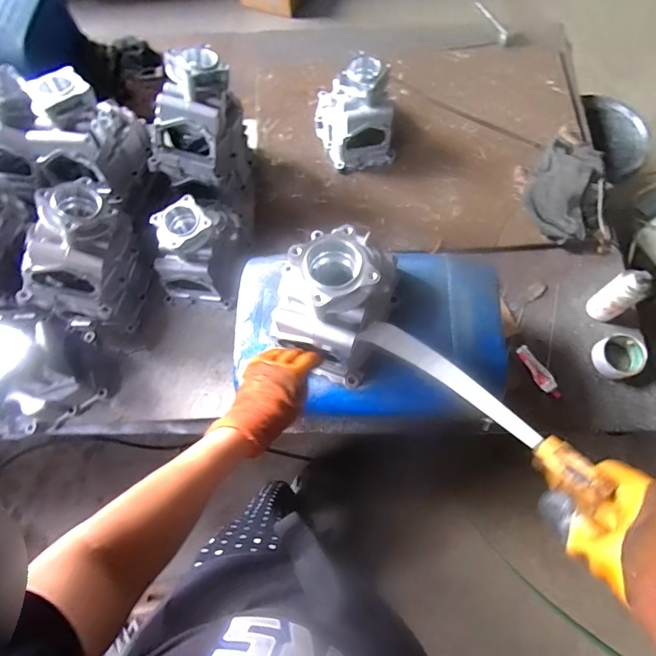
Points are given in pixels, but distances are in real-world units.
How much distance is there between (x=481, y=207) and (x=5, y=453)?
1.472 metres

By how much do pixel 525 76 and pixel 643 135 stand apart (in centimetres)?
39.4

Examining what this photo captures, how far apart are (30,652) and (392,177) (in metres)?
1.064

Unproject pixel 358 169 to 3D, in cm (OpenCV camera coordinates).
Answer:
(7.6, -40.0, 106.5)

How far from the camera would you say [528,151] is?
104.8 cm

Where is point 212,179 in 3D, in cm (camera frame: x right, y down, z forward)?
(-24.5, -31.4, 89.7)

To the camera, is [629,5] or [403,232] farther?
[629,5]

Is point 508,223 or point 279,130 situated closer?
point 508,223

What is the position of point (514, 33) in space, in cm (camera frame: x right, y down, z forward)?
(52.5, -82.8, 119.0)

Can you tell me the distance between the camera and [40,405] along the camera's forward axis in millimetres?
815

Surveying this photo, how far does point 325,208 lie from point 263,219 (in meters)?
0.157

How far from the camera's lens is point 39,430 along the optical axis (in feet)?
2.777

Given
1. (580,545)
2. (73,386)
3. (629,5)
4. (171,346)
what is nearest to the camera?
(580,545)

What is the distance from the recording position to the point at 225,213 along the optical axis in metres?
0.923

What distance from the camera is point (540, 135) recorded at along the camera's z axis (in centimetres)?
106.1

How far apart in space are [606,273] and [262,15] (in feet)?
5.865

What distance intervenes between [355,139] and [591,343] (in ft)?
2.301

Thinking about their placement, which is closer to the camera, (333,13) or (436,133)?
(436,133)

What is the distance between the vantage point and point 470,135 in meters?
1.090

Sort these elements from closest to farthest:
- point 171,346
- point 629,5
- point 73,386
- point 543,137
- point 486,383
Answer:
point 486,383
point 73,386
point 171,346
point 543,137
point 629,5

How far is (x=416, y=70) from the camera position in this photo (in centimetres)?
116.6

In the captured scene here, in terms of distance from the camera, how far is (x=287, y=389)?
1.683 feet

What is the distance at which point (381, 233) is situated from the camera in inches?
40.33
